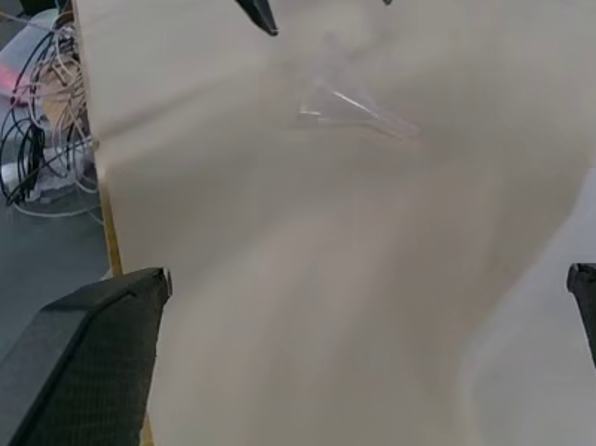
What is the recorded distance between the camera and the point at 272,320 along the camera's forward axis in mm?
261

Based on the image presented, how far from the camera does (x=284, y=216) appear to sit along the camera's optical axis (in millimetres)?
312

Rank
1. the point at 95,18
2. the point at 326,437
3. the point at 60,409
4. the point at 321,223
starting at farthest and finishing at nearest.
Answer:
the point at 95,18 > the point at 321,223 > the point at 326,437 > the point at 60,409

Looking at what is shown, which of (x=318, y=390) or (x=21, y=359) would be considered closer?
(x=21, y=359)

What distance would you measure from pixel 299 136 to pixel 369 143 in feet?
0.145

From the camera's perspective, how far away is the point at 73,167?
1.280 m

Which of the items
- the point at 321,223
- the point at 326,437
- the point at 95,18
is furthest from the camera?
the point at 95,18

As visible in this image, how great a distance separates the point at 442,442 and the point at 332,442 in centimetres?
4.0

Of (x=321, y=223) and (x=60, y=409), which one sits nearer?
(x=60, y=409)

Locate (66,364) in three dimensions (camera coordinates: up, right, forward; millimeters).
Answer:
(-16, -25, 66)

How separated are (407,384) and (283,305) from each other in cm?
6.8

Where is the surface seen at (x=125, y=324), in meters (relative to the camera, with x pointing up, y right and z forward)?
(-0.014, -0.024, 0.083)

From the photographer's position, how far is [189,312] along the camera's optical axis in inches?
10.57

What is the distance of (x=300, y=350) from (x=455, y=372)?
64 millimetres

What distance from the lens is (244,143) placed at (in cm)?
36.7

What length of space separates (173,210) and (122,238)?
3.1 centimetres

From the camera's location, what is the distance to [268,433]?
0.221 metres

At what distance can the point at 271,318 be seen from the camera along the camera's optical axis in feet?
0.858

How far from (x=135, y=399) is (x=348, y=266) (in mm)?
200

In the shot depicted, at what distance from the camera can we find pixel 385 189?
1.049 feet

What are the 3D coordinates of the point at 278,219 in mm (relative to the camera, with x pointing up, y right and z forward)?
(2, -10, 311)

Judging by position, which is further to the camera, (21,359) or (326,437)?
(326,437)

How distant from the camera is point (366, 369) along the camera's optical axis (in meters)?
0.237
